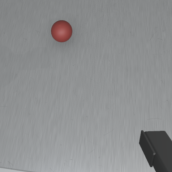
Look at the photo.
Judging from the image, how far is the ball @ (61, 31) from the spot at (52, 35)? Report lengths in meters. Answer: Around 0.021 meters, point to point.
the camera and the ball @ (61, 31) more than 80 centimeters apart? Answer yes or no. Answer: no
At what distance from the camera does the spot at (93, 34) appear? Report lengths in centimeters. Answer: Roughly 40.3 centimeters from the viewpoint.
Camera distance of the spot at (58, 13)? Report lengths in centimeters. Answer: Roughly 43.1 centimeters.
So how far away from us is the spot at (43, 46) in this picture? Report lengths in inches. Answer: 15.9 inches, roughly.
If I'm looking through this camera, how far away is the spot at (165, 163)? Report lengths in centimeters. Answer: Depth: 9.6 centimeters.
